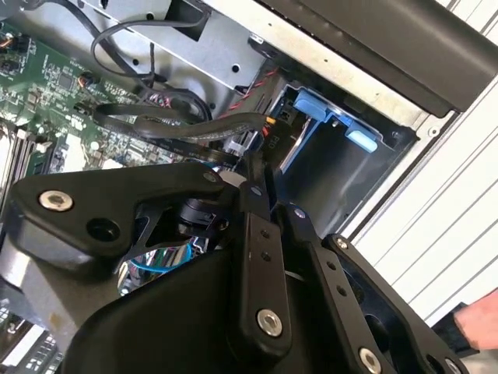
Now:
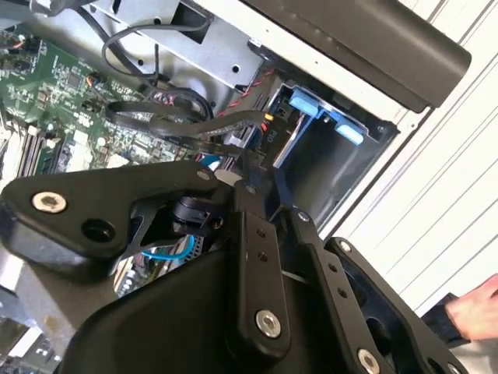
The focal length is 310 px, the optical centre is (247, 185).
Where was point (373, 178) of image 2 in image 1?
[388, 190]
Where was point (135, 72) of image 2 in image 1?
[129, 73]
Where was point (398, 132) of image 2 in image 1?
[418, 138]
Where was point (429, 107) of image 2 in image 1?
[454, 111]
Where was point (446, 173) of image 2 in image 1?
[459, 178]
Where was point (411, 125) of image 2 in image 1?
[432, 131]
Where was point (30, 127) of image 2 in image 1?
[20, 130]
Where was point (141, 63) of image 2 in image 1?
[136, 63]
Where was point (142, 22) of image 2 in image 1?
[133, 17]
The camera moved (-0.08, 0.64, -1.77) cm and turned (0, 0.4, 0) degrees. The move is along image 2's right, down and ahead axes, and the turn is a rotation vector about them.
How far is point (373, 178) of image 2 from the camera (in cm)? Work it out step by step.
Match in image 1: (388, 190)
Lens distortion: small
Without the rotation = (388, 190) rotated by (0, -0.4, 0) degrees = (385, 190)
Disparity in x = 385 − 373 = 12 px
Pixels from centre = 385 − 247 = 138 px
Depth = (focal length × move right − pixels from centre × move ahead) ÷ disparity = (310 × (-0.08) − 138 × (-1.77)) ÷ 12 = (-24.8 − (-244.26)) ÷ 12 = 219.46 ÷ 12 = 18.3 cm
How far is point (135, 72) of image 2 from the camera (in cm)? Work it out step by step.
Match in image 1: (129, 73)
Lens distortion: small
Without the rotation = (129, 73) rotated by (0, -0.4, 0) degrees = (127, 73)
Disparity in x = 127 − 135 = -8 px, too small to triangulate
Depth by eye ≈ 30.2 cm
